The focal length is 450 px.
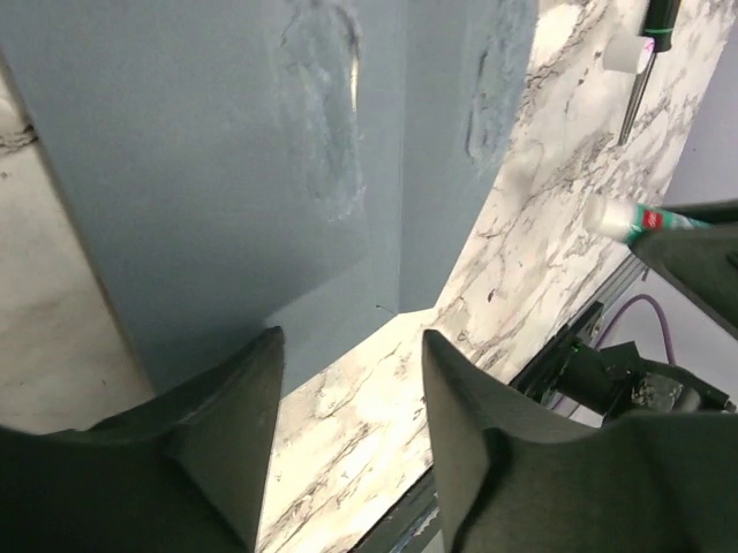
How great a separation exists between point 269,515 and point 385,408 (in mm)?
80

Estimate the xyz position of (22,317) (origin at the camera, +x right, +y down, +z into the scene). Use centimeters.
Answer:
(-7.9, 0.8, 10.0)

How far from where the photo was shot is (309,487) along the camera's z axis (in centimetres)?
22.6

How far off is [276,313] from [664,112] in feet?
1.50

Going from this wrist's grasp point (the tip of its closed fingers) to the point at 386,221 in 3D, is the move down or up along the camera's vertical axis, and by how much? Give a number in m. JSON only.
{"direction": "up", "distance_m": 0.043}

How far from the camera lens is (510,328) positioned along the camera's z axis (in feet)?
1.17

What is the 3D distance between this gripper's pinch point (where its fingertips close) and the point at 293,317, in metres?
0.03

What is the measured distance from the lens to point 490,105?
0.17 metres

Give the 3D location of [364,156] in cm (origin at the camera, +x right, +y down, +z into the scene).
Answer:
(-0.3, -4.4, 15.6)

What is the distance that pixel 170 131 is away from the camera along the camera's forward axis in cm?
10.5

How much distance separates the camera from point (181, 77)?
0.335 ft

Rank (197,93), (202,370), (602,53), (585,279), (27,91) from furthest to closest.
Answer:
(585,279)
(602,53)
(202,370)
(197,93)
(27,91)

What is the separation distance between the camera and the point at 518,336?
0.38 metres

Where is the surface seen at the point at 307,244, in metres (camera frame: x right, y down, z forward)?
(-0.022, -0.013, 0.153)

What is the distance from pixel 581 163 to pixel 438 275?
172mm

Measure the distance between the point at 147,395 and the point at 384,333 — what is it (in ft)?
0.37

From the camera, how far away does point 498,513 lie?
62mm

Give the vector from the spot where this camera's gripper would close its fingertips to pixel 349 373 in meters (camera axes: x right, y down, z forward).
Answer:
(-0.004, 0.024, 0.061)

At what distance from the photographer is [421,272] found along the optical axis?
21.4 cm

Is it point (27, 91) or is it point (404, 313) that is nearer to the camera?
point (27, 91)

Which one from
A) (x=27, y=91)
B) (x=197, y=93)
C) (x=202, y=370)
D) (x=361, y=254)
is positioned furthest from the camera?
(x=361, y=254)

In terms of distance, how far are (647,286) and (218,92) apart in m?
0.78

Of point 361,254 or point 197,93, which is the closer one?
point 197,93

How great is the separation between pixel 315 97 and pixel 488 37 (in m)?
0.07

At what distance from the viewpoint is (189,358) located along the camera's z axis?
13.8 centimetres

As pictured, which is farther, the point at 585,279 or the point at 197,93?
the point at 585,279

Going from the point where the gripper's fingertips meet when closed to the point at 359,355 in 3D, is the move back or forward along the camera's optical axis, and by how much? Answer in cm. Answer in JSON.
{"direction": "forward", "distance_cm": 6.0}
